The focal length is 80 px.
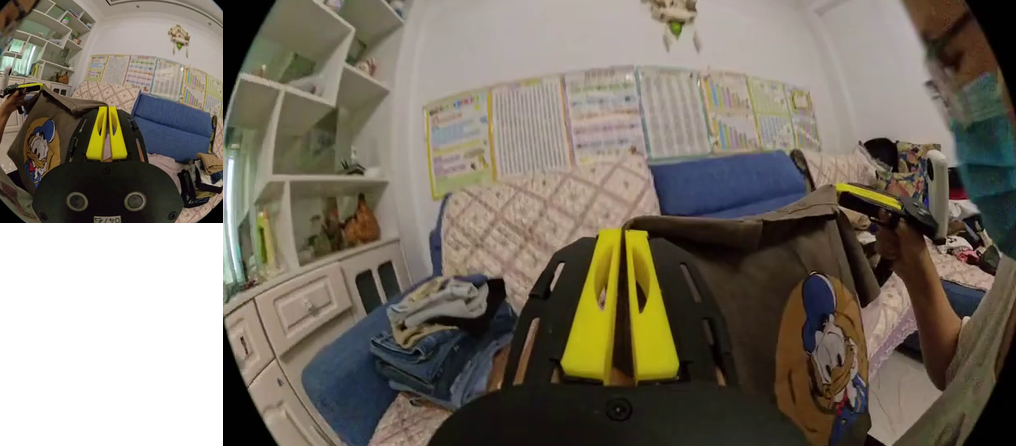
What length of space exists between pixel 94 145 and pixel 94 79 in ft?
5.24

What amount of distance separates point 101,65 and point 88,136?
1.63 metres

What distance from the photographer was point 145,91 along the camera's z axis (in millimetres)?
1100

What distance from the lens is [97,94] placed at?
1.01 metres

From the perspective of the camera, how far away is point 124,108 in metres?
0.84

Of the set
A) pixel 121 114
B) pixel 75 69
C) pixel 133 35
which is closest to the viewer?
pixel 121 114

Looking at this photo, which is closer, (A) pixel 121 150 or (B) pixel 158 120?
(A) pixel 121 150

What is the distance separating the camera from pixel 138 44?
106.3cm

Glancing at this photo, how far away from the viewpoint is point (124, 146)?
0.221 ft

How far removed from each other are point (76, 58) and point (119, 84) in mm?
1171

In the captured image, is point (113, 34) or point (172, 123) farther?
point (113, 34)

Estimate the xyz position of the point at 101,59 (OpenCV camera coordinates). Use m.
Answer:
(-0.195, -1.014, 1.403)

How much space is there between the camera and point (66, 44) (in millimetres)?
1181

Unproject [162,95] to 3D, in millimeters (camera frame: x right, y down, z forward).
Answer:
(707, -220, 1002)

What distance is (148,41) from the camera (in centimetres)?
97.0

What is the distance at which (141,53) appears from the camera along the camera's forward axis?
106.2 centimetres

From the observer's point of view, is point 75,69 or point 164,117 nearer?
point 164,117

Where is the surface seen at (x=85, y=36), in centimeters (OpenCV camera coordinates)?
(-62.5, -173.9, 138.1)

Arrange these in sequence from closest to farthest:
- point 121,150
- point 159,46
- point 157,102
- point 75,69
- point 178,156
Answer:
point 121,150
point 178,156
point 157,102
point 159,46
point 75,69

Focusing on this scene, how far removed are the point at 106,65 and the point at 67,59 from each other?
44.50 inches

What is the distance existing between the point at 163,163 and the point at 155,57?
1.35m

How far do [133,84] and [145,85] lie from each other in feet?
0.63

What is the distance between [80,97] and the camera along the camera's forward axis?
1106 millimetres
